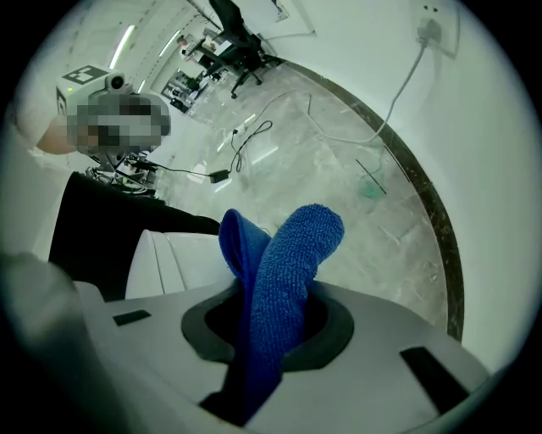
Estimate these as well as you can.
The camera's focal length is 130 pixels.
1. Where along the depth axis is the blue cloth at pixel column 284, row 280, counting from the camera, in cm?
6.1 cm.
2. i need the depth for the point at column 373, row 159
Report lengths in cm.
36.9 cm.
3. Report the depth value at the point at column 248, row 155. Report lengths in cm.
75.3 cm.
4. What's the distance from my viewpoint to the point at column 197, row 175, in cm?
113.5 cm.
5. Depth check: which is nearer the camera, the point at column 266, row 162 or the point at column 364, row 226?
The point at column 364, row 226.
